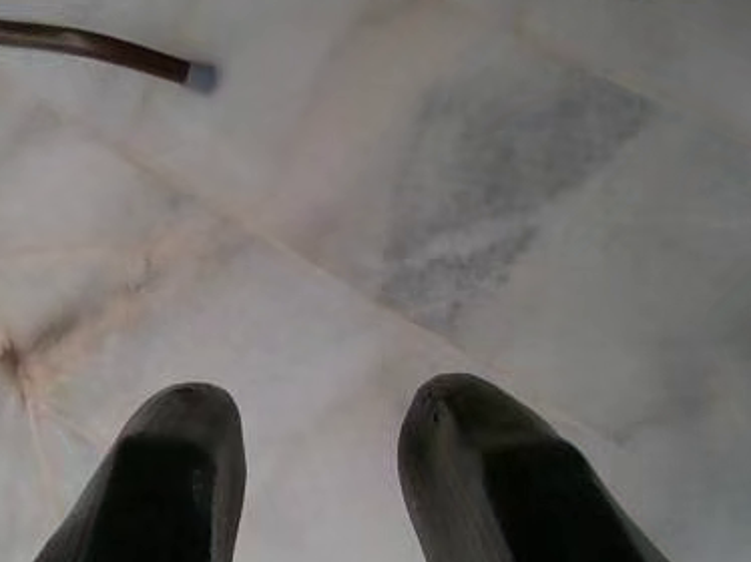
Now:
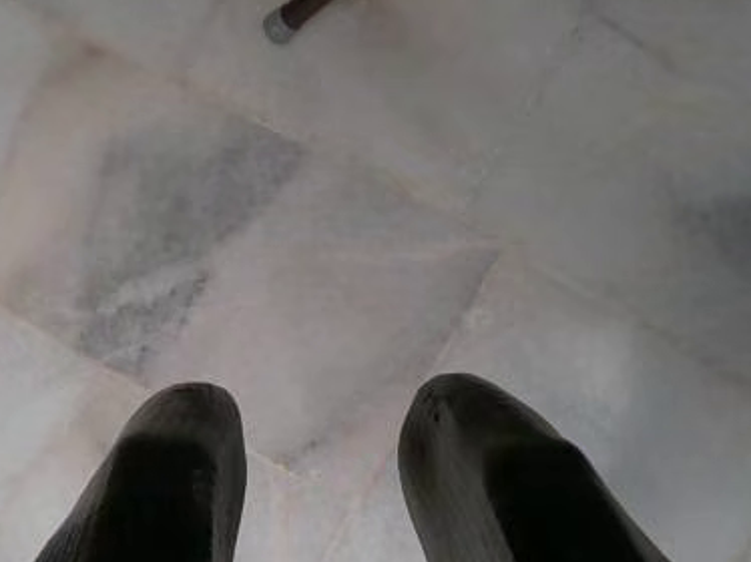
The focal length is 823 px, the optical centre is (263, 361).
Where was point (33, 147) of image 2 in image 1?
[339, 90]
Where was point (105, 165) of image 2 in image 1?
[422, 112]
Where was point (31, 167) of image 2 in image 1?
[337, 110]
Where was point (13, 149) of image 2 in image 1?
[316, 91]
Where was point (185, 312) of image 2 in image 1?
[507, 269]
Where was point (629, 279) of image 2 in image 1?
out of view
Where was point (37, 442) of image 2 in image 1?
[327, 396]
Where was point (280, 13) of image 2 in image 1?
out of view
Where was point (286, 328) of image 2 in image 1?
[623, 292]
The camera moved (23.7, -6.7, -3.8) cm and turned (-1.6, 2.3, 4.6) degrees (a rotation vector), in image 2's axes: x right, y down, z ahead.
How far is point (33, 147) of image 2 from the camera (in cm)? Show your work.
In image 1: (339, 90)
Lens distortion: small
Corrected for the turn = (339, 90) rotated by (1.6, -2.3, -4.6) degrees = (283, 61)
Shift in x = 283 - 33 = 250 px
Pixels from centre = 283 - 263 = 20 px
Depth = (focal length * move right - pixels from centre * move ahead) / shift = (823 * 23.7 - 20 * (-3.8)) / 250 = (19505.1 - (-76)) / 250 = 19581.1 / 250 = 78.3 cm
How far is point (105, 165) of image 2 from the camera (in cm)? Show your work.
In image 1: (422, 112)
Lens distortion: small
Corrected for the turn = (422, 112) rotated by (1.6, -2.3, -4.6) degrees = (368, 78)
Shift in x = 368 - 105 = 263 px
Pixels from centre = 368 - 263 = 105 px
Depth = (focal length * move right - pixels from centre * move ahead) / shift = (823 * 23.7 - 105 * (-3.8)) / 263 = (19505.1 - (-399)) / 263 = 19904.1 / 263 = 75.7 cm
